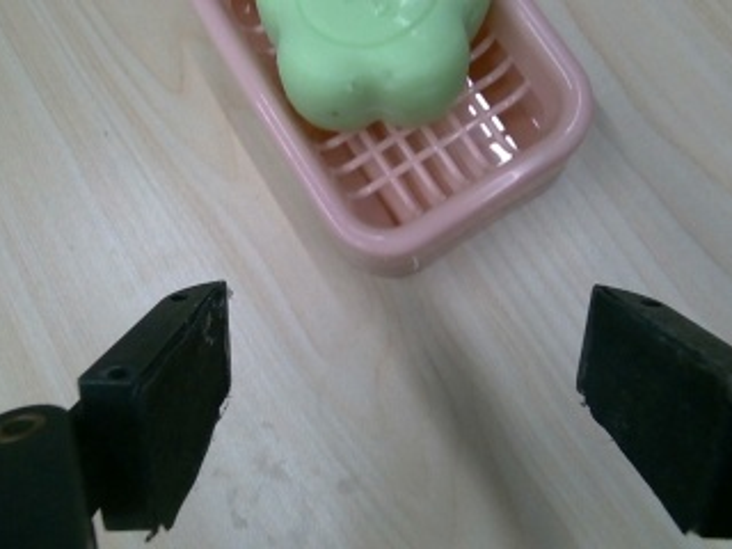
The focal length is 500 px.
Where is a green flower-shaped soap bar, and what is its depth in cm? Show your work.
Pixel: (371, 53)
Edge pixels: (280, 65), (467, 65)
Size in the image = 467 - 280 = 187 px
Physical size ≈ 4.9 cm
Depth = focal length · physical size / size in the image = 500 · 4.9 / 187 = 13.1 cm
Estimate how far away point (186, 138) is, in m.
0.184
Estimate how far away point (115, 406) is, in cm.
6.4
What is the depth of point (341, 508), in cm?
16.1
